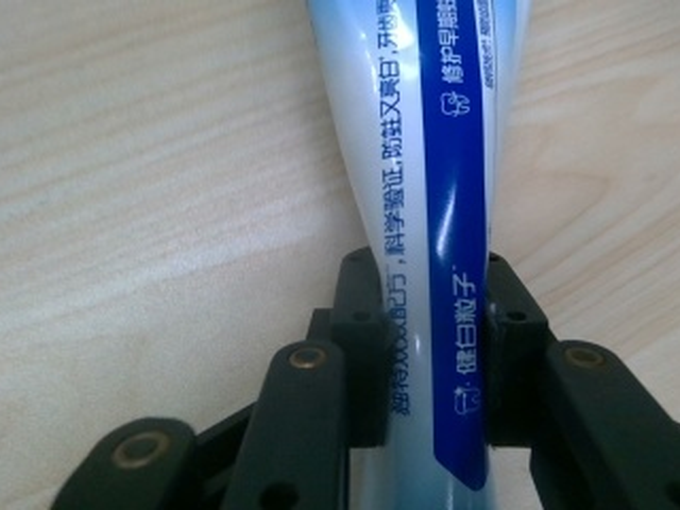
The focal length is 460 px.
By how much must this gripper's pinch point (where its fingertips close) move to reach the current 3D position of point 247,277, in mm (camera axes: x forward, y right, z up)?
(8, -42, 1)

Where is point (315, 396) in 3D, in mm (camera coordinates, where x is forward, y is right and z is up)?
(63, -3, -19)

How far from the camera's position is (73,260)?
0.382 feet

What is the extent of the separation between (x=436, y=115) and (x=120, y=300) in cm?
8.8

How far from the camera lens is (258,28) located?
12.4 centimetres

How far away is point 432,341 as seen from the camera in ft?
0.261

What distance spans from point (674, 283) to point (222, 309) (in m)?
0.130

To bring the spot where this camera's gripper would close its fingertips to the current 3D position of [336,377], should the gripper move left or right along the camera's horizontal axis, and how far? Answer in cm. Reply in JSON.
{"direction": "left", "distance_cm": 2.0}

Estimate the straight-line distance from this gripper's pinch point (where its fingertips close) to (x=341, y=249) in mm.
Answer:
23

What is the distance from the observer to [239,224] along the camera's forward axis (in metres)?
0.120

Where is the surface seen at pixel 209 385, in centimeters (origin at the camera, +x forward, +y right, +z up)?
(11.7, -3.2, -3.2)

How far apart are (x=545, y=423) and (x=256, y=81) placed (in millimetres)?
105

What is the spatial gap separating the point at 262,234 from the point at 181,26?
0.059 m

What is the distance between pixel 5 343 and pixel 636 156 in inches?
6.91

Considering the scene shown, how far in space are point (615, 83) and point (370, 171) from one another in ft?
0.323

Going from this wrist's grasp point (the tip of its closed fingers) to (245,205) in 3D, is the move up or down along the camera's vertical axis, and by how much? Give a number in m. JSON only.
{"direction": "up", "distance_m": 0.019}

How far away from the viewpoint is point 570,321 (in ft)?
0.411

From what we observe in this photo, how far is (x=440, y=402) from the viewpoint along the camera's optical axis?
0.079 metres

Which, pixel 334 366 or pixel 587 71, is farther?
pixel 587 71

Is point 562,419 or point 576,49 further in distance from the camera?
point 576,49

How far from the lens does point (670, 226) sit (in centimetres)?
13.0

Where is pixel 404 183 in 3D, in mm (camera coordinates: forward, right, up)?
(80, 11, 12)

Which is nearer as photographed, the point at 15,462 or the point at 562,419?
the point at 562,419

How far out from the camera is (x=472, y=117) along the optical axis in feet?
0.255

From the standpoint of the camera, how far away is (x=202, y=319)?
11.8cm
